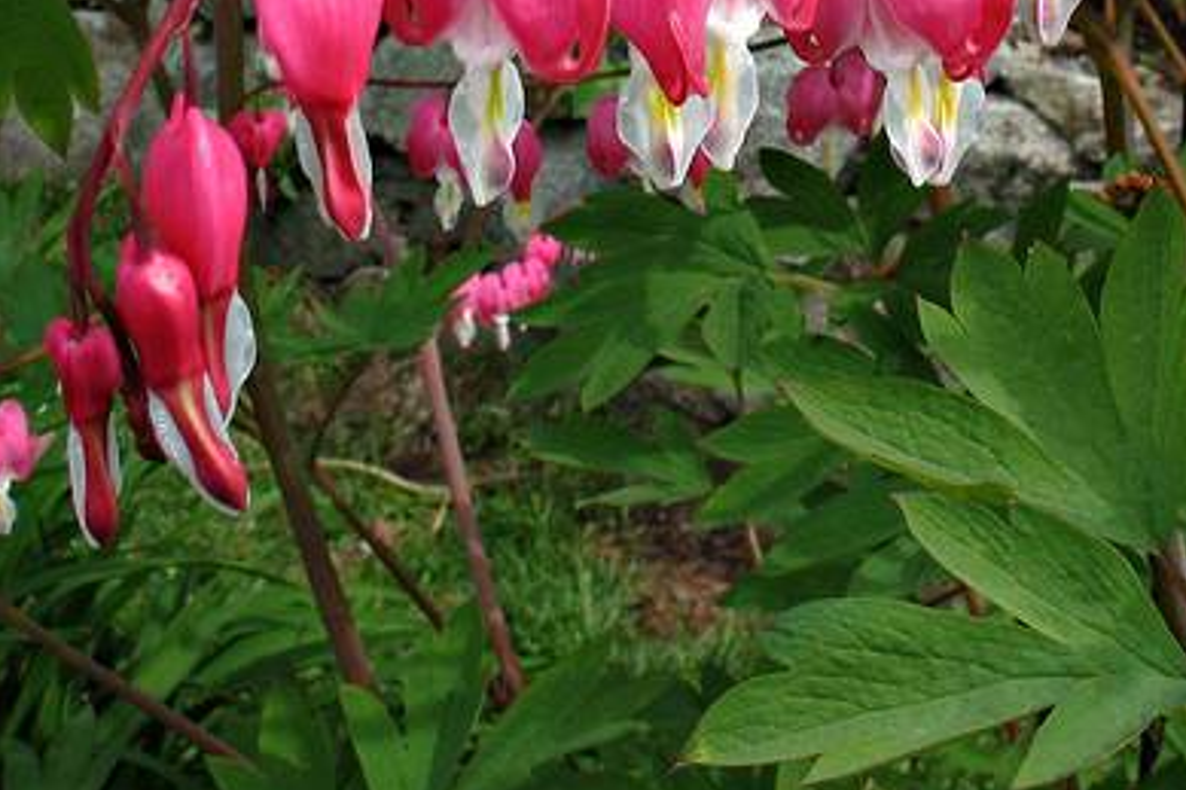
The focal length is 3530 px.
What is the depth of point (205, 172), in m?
0.416
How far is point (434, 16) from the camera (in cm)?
43.3
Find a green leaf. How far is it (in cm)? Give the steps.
Location: (879, 687)
Opposite edges: (699, 721), (1071, 657)
Span in pixels = √((1071 − 699)² + (721 − 657)²) = 377 px
Real span ≈ 4.7 cm
Distance = focal length × real span / span in pixels = 3530 × 4.7 / 377 = 44.0 cm
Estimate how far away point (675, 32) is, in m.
0.420
